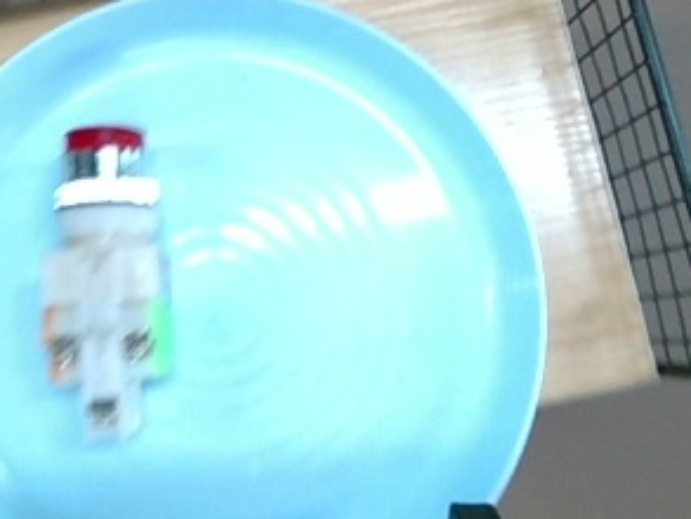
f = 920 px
**I'm trying to figure out if point (286,128) or point (569,506) is closer to the camera. Which?**
Point (286,128)

**Could you estimate how far point (663,74) is from the camera, in centimeters?**
About 25.9 centimetres

**Of point (425,326) and point (645,513), which sits deeper in the scene?**
Point (645,513)

**Checking: how far is point (274,513) from my camera right now, in centimeters?**
About 27.2 centimetres

**What distance is point (147,437) from the camera at, in centimeters?**
About 27.2 centimetres

